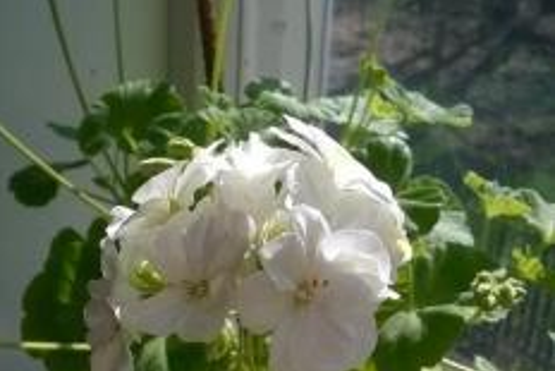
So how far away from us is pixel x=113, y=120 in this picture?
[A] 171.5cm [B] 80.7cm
[B]
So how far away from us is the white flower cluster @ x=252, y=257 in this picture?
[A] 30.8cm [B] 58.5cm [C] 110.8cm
[B]
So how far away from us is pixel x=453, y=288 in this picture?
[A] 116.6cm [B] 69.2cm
[B]
